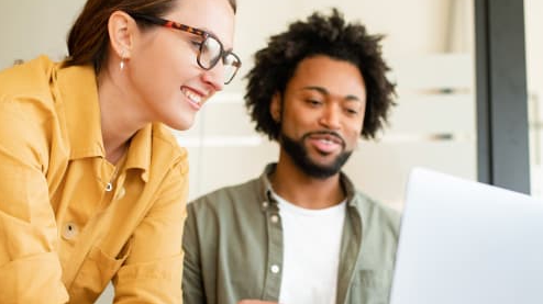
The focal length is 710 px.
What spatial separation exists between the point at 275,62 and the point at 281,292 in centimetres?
77

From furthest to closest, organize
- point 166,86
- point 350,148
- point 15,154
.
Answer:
1. point 350,148
2. point 166,86
3. point 15,154

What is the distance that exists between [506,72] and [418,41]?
0.30 metres

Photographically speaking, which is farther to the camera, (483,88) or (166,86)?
(483,88)

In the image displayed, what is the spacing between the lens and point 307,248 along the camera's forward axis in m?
2.03

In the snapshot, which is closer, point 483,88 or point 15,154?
point 15,154

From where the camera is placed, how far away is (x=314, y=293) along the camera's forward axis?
6.40ft

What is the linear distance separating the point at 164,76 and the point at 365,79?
1.10 meters

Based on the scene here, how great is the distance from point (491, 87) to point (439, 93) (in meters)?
0.17

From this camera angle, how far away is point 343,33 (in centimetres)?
229

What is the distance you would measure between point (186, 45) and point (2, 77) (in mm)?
331

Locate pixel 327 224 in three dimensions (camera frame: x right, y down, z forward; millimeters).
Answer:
(164, 214, 2102)

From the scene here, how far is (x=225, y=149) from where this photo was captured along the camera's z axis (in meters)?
2.36

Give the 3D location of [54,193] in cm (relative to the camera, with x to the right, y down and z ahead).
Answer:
(-38, 7, 126)

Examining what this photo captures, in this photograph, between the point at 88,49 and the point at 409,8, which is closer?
the point at 88,49

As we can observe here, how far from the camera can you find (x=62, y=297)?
1036mm

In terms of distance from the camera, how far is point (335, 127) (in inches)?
83.8

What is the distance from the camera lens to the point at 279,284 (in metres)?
1.95

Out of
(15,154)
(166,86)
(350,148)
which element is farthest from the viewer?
(350,148)

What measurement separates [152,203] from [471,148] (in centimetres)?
118

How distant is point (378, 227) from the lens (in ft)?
6.88

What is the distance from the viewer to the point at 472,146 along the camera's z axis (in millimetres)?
2200

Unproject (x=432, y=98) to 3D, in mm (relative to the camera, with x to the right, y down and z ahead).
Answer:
(513, -171, 2273)
